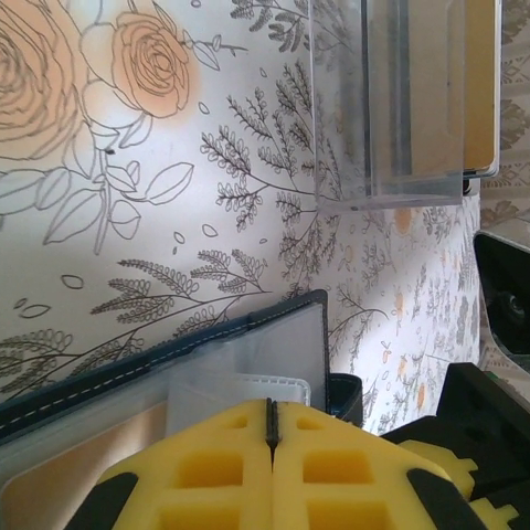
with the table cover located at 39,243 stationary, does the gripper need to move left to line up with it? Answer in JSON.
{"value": true}

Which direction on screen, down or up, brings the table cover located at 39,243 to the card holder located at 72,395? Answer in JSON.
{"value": "down"}

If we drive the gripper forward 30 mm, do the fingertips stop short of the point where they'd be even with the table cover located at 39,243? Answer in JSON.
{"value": false}

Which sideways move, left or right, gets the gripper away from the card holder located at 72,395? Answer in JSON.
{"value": "right"}

